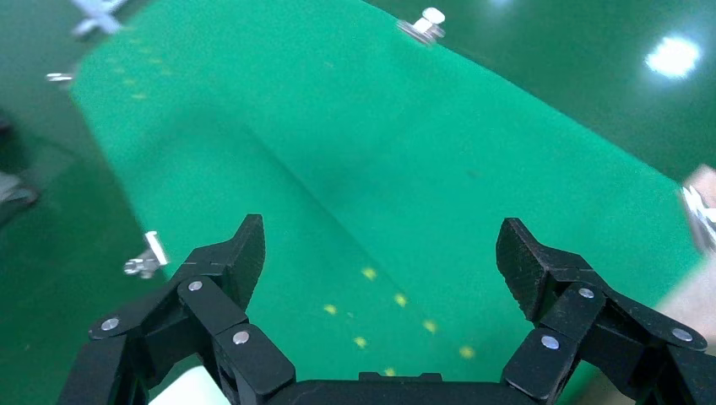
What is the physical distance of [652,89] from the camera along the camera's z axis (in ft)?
1.522

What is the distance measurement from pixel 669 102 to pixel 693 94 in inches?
1.01

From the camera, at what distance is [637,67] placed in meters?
0.478

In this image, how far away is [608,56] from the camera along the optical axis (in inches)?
19.46

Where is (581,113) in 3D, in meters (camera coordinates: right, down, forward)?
(0.293, -0.123, 0.484)

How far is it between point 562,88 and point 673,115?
130 millimetres

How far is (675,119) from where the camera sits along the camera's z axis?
446mm

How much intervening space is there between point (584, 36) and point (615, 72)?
70 millimetres

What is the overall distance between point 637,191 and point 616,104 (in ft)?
0.406

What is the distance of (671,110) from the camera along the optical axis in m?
0.449

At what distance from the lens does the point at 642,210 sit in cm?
42.2

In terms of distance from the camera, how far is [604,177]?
1.459 ft

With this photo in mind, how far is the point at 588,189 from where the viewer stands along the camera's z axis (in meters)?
0.447

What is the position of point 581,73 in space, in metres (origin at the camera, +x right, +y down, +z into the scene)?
(0.302, -0.182, 0.500)

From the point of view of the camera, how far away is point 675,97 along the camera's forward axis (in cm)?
45.2

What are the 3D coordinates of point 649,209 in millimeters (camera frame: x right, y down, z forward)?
(333, 4, 420)
